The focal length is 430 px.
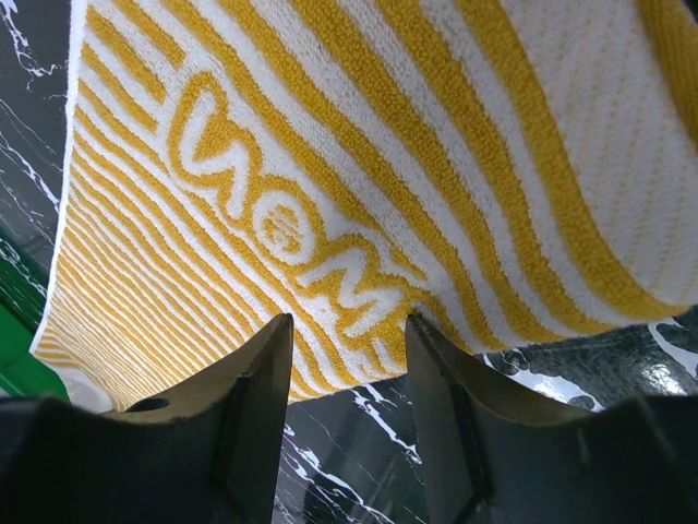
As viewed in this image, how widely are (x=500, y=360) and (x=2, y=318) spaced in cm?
69.7

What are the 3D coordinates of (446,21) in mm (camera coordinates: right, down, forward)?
(19, -50, 87)

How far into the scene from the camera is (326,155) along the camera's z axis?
0.122 m

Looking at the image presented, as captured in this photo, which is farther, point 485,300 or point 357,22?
point 485,300

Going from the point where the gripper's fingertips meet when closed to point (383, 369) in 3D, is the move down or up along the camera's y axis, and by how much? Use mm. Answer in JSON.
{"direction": "down", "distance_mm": 23}

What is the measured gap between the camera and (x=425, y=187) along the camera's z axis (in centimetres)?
11.4

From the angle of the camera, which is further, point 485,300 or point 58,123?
point 58,123

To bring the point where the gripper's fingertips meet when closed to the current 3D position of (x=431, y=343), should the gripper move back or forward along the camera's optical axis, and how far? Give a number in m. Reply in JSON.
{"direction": "back", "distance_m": 0.037}

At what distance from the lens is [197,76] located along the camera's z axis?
130 mm

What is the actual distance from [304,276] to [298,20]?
88 millimetres

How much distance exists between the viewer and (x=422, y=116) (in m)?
0.102

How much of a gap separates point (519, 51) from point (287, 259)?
0.346 feet

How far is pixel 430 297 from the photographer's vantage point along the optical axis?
0.139m

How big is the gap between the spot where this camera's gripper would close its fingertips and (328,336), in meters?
0.035

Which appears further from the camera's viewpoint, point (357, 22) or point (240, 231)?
point (240, 231)

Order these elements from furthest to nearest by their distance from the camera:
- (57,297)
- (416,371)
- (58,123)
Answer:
(57,297)
(58,123)
(416,371)

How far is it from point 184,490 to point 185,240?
0.152m

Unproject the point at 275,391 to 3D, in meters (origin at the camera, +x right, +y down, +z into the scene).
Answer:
(-0.021, 0.033, 0.112)

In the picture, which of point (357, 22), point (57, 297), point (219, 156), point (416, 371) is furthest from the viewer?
point (57, 297)

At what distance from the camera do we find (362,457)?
0.871 feet

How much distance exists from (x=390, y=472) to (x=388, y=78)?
230 millimetres

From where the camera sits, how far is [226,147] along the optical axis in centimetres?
14.2

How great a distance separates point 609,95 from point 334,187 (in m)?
0.073

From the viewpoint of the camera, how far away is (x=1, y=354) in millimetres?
570

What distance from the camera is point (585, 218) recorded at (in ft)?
0.320

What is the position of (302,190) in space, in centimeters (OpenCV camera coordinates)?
(-1.6, -2.4, 13.6)

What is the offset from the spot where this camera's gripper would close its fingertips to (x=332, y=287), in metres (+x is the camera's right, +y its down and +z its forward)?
(-0.006, -0.012, 0.010)
